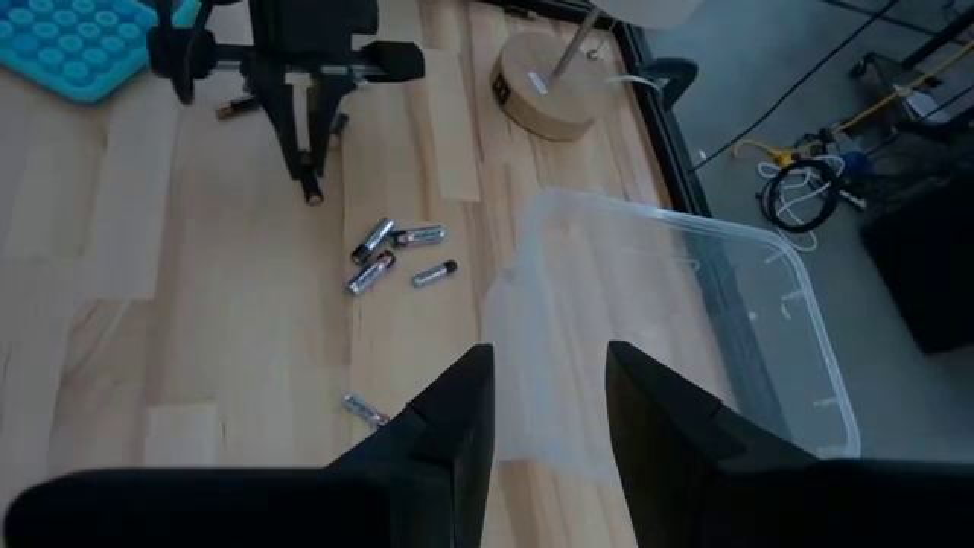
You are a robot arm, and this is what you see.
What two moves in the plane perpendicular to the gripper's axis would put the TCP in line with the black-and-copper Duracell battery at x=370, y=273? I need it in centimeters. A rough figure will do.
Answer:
left 11 cm; down 9 cm
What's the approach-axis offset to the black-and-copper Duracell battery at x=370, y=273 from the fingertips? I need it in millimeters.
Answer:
299 mm
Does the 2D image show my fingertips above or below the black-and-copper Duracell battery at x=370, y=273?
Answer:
below
